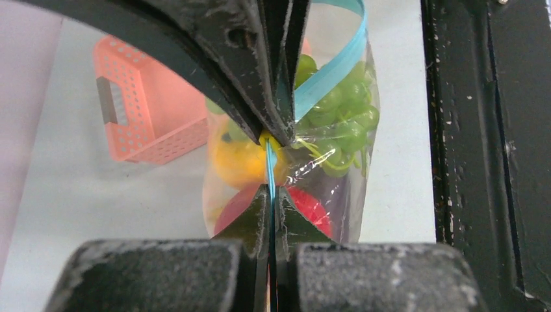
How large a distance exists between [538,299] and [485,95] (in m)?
0.22

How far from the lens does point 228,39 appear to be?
0.257 ft

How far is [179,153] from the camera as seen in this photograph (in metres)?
0.43

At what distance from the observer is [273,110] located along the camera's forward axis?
0.387 feet

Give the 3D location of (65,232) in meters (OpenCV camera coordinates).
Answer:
(-0.370, 0.132, 0.482)

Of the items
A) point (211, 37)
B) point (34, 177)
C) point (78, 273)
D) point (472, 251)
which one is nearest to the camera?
point (78, 273)

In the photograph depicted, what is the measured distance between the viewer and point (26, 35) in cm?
55.6

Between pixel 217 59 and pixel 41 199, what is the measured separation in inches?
24.10

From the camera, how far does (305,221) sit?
0.10m

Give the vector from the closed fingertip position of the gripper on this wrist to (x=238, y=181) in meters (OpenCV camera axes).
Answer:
(-0.022, -0.004, 0.020)

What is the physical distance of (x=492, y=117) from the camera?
32.1cm

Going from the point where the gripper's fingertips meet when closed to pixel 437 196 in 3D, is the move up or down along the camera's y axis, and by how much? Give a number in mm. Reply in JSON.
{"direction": "down", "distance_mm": 28}

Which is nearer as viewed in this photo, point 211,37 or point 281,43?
point 211,37

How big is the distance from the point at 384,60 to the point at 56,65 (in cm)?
65.2

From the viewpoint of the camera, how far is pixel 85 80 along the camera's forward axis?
0.55 metres

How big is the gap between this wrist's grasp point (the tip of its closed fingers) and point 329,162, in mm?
39

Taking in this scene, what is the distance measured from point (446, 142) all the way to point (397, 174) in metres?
0.07

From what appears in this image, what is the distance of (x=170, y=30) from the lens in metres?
0.08

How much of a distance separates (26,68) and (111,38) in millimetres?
267

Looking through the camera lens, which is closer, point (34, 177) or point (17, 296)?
point (17, 296)

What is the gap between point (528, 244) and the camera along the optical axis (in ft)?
0.94

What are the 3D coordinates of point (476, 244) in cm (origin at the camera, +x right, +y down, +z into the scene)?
(21.7, 9.5, 30.1)

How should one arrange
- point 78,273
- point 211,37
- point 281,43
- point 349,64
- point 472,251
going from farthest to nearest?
point 472,251
point 349,64
point 281,43
point 211,37
point 78,273

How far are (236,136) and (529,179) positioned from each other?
12.71 inches

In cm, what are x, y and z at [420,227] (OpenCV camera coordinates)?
(16.6, 8.3, 32.4)

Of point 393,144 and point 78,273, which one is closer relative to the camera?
point 78,273

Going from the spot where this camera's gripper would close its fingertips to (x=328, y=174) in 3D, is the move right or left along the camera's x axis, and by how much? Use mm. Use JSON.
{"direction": "right", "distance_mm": 32}
